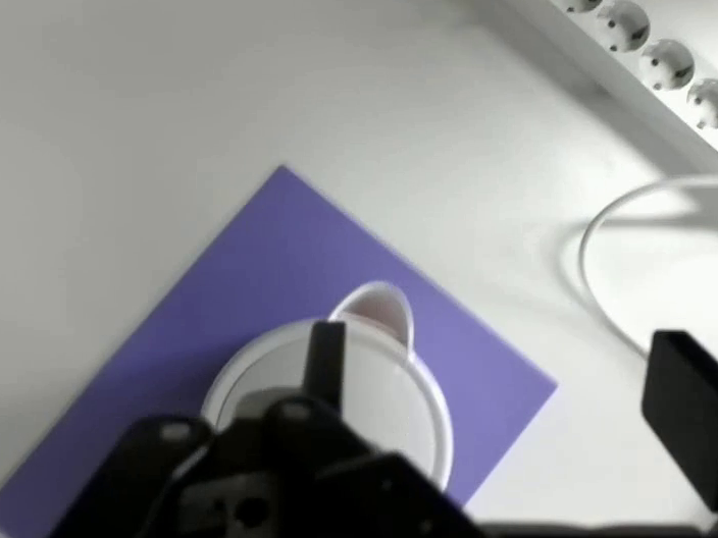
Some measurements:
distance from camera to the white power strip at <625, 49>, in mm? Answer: About 545 mm.
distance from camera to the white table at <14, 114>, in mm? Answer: About 543 mm.
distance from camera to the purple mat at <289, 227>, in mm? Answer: About 542 mm.
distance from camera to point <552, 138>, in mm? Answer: About 556 mm.
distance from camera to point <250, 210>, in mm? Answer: About 542 mm.
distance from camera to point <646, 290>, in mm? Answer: About 547 mm.
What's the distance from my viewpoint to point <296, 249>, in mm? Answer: About 540 mm.
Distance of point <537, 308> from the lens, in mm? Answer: About 542 mm.
